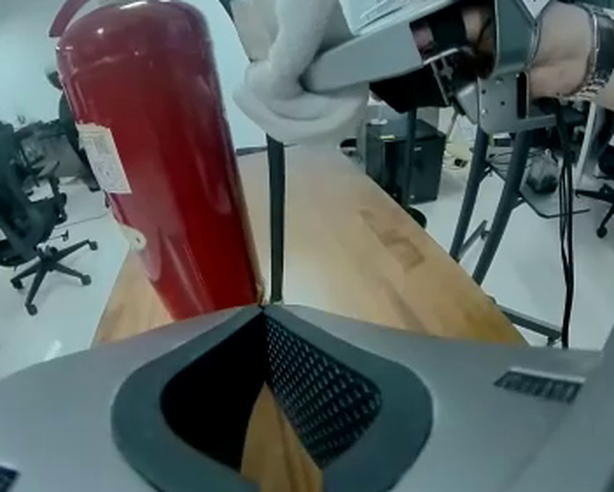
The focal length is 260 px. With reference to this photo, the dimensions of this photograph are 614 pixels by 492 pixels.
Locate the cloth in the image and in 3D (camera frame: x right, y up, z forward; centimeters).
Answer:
(296, 60), at (-0.3, 10.6, 12.8)

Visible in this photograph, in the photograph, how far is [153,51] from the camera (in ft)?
0.369

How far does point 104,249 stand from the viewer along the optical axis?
161.4 centimetres

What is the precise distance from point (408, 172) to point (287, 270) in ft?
4.019

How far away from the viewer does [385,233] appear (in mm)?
512

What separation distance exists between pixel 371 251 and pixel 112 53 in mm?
459

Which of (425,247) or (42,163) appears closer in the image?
(425,247)

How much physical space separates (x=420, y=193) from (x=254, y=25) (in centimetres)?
185.8

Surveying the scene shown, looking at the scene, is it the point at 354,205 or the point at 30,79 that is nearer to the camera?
the point at 354,205

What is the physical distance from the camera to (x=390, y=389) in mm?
63

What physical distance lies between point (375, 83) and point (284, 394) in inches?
8.20

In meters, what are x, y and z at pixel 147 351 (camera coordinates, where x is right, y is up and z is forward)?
(-0.047, -0.035, 0.075)

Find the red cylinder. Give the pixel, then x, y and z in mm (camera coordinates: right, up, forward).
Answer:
(154, 165), at (-104, 51, 156)

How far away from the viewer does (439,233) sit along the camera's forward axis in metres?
1.611

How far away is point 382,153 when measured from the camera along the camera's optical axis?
1576 millimetres

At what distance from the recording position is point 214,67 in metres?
0.159

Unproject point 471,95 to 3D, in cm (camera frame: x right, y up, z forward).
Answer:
(11.3, 9.0, 14.5)

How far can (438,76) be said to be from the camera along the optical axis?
160mm

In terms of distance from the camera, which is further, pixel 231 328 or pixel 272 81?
pixel 272 81
